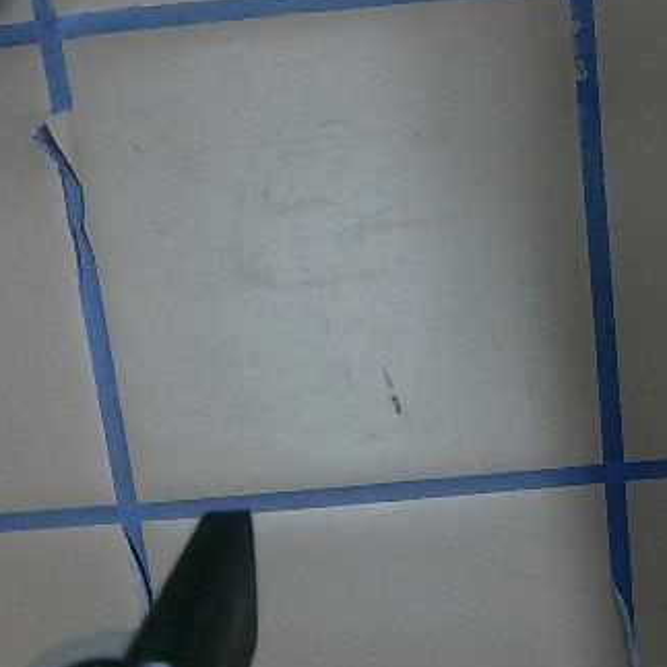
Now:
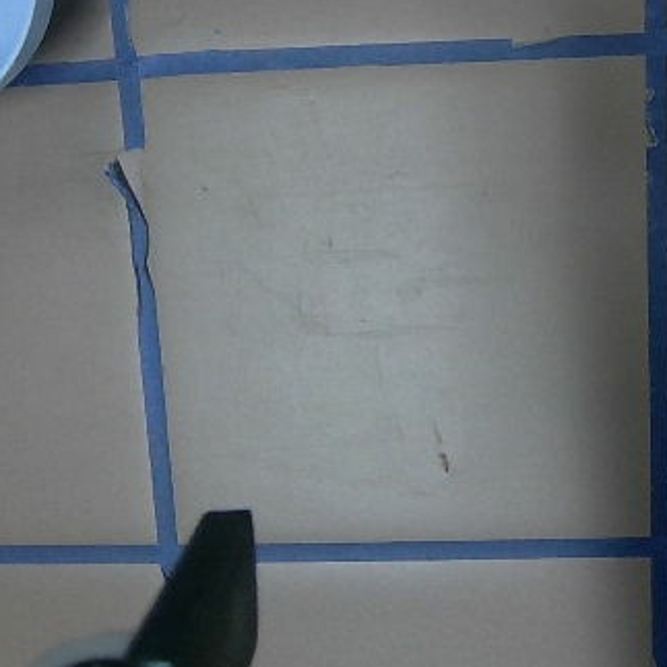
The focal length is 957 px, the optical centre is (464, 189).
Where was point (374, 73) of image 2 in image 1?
[299, 20]
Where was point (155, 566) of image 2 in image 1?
[117, 526]
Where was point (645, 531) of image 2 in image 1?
[597, 459]
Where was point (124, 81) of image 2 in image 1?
[46, 43]
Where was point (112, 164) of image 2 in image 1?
[40, 128]
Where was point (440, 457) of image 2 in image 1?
[392, 400]
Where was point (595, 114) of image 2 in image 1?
[524, 50]
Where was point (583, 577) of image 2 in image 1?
[540, 507]
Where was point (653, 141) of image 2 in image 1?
[583, 74]
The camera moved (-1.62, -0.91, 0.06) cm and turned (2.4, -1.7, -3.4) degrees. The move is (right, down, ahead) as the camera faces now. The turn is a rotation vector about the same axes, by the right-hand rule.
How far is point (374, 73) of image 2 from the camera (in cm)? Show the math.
Same point in image 1: (299, 20)
Lens distortion: small
Corrected for the turn = (299, 20) rotated by (-2.4, 1.7, 3.4) degrees = (338, 53)
Disparity in x = 338 - 374 = -36 px
Pixels from centre = 338 - 464 = -126 px
Depth = (focal length * move right - pixels from centre * move ahead) / disparity = (957 * (-1.62) - (-126) * 0.06) / (-36) = (-1550.34 - (-7.56)) / (-36) = -1542.78 / (-36) = 42.9 cm
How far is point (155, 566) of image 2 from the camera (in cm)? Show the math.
Same point in image 1: (117, 526)
Lens distortion: small
Corrected for the turn = (117, 526) rotated by (-2.4, 1.7, 3.4) degrees = (123, 547)
Disparity in x = 123 - 155 = -32 px
Pixels from centre = 123 - 464 = -341 px
Depth = (focal length * move right - pixels from centre * move ahead) / disparity = (957 * (-1.62) - (-341) * 0.06) / (-32) = (-1550.34 - (-20.46)) / (-32) = -1529.88 / (-32) = 47.8 cm
